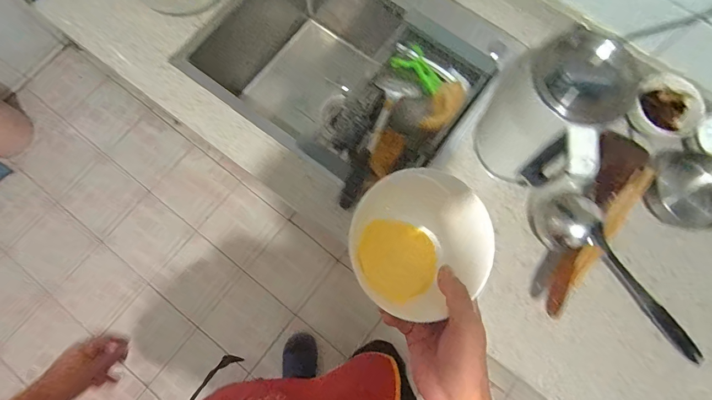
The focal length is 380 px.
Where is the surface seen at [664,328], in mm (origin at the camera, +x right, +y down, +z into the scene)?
(498, 207, 610)

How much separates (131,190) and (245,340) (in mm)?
812

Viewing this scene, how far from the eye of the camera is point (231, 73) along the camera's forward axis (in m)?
0.917

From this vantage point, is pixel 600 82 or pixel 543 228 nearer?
pixel 600 82

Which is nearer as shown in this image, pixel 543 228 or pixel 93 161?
pixel 543 228

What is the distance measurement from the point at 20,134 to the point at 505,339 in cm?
199.6

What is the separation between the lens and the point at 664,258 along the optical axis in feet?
2.175

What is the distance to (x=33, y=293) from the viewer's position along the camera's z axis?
4.991 feet

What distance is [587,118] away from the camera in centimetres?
50.3

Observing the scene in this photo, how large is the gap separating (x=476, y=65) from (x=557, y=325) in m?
0.520

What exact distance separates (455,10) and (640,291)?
24.04 inches

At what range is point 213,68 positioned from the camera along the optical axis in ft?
2.817

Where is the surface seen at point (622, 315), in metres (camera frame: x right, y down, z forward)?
(0.430, 0.187, 0.611)

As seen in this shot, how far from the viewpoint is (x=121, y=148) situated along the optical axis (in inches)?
65.18

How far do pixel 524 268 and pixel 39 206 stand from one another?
1.867 m

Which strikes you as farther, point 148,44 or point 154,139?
point 154,139

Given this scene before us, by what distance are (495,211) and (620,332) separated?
10.79 inches

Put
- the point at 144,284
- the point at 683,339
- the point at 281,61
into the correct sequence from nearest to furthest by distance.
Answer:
1. the point at 683,339
2. the point at 281,61
3. the point at 144,284

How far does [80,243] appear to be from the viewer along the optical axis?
1546mm

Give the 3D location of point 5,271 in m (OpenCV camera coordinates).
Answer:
(-1.425, 0.292, 1.535)

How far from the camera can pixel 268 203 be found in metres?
1.543

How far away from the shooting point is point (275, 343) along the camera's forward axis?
4.683 feet

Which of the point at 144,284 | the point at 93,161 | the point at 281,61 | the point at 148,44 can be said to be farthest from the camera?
the point at 93,161
